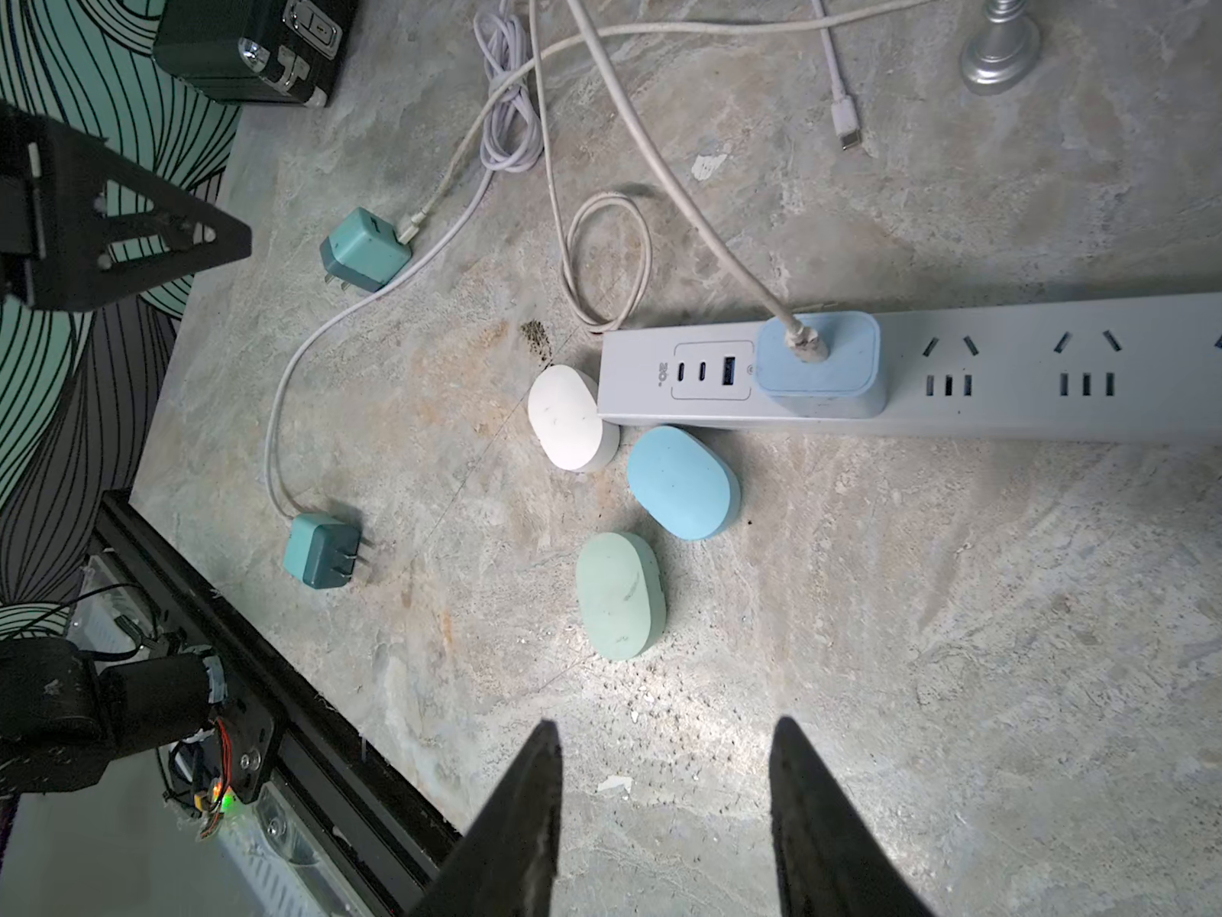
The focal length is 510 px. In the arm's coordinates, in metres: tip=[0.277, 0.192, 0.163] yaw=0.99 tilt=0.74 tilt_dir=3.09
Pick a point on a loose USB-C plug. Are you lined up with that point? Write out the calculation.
Loose USB-C plug: at (848, 128)
Where the gripper would land, going straight down: (801, 625)
Offset right in the image ≈ 0.033 m
Offset up in the image ≈ 0.223 m
Image right, in the arm's axes = (cos(yaw), sin(yaw)) = (cos(0.99), sin(0.99)) = (0.549, 0.836)
Image up, in the arm's axes = (-sin(yaw), cos(yaw)) = (-0.836, 0.549)
Move = offset right × image right + offset up × image up = 0.033 × (0.549, 0.836) + 0.223 × (-0.836, 0.549) = (-0.168, 0.150) m
Target = tip + move = (0.277, 0.192) + (-0.168, 0.150) = (0.109, 0.342) m
Distance to move = √((-0.168)² + 0.150²) = 0.225 m
Lined up (within 0.02 m)? 0.225 ≥ 0.02, so no
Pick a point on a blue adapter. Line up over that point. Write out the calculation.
Blue adapter: at (818, 374)
Where the gripper would land, going straight down: (801, 625)
Offset right in the image ≈ 0.021 m
Offset up in the image ≈ 0.088 m
Image right, in the arm's axes = (cos(yaw), sin(yaw)) = (cos(0.99), sin(0.99)) = (0.549, 0.836)
Image up, in the arm's axes = (-sin(yaw), cos(yaw)) = (-0.836, 0.549)
Move = offset right × image right + offset up × image up = 0.021 × (0.549, 0.836) + 0.088 × (-0.836, 0.549) = (-0.062, 0.066) m
Target = tip + move = (0.277, 0.192) + (-0.062, 0.066) = (0.215, 0.258) m
Distance to move = √((-0.062)² + 0.066²) = 0.091 m
Already lined up (within 0.02 m)? 0.091 ≥ 0.02, so no
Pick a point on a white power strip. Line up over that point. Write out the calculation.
White power strip: at (1018, 381)
Where the gripper would land, going straight down: (801, 625)
Offset right in the image ≈ 0.086 m
Offset up in the image ≈ 0.089 m
Image right, in the arm's axes = (cos(yaw), sin(yaw)) = (cos(0.99), sin(0.99)) = (0.549, 0.836)
Image up, in the arm's axes = (-sin(yaw), cos(yaw)) = (-0.836, 0.549)
Move = offset right × image right + offset up × image up = 0.086 × (0.549, 0.836) + 0.089 × (-0.836, 0.549) = (-0.027, 0.121) m
Target = tip + move = (0.277, 0.192) + (-0.027, 0.121) = (0.250, 0.313) m
Distance to move = √((-0.027)² + 0.121²) = 0.124 m
Already lined up (within 0.02 m)? 0.124 ≥ 0.02, so no
